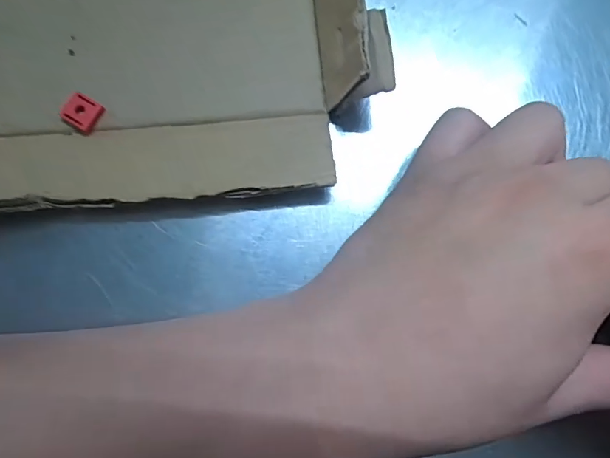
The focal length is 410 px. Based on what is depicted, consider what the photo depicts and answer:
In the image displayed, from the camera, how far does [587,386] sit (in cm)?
12.7

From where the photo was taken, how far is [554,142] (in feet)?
0.487

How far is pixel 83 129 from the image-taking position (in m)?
0.170

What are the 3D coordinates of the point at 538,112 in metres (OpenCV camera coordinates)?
(0.084, -0.042, 0.148)

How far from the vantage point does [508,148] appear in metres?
0.142

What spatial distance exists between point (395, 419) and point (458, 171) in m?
0.082

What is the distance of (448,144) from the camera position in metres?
0.153

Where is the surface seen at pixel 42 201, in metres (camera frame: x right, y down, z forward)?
(-0.102, -0.011, 0.160)

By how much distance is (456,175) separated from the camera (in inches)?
5.49

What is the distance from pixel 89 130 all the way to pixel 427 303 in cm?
15.0

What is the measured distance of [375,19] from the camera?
0.161 m

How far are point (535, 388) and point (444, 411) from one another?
27mm

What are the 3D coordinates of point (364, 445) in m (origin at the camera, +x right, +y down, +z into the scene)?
(0.016, 0.057, 0.109)

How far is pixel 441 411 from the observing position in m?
0.111

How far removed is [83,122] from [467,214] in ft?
0.497

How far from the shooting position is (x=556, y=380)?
115mm

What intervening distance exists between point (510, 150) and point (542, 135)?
17 mm
